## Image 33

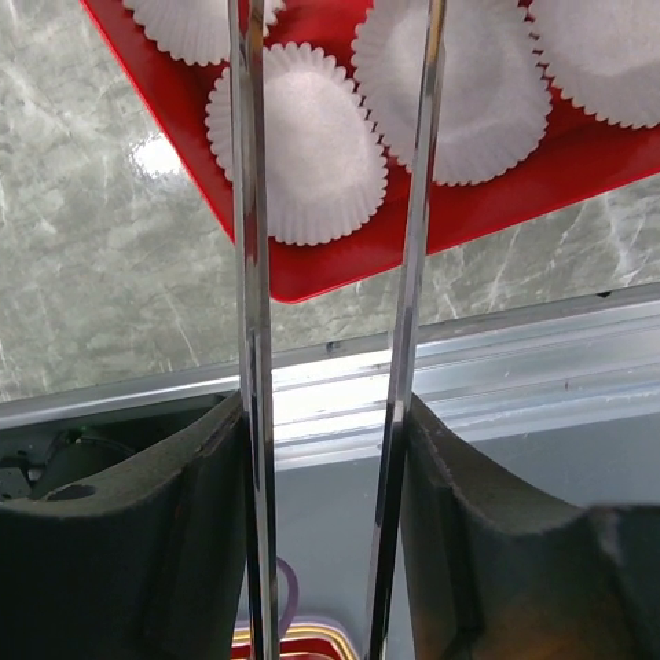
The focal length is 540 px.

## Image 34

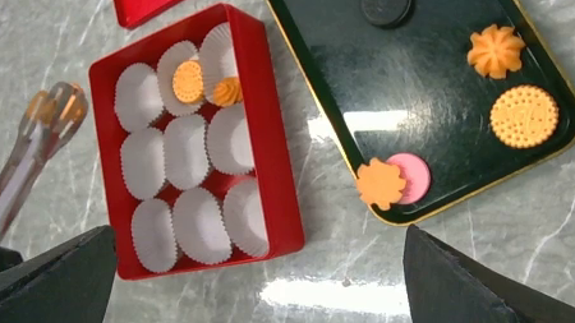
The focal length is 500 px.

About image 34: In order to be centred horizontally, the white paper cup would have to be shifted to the right.
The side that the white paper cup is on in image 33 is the right.
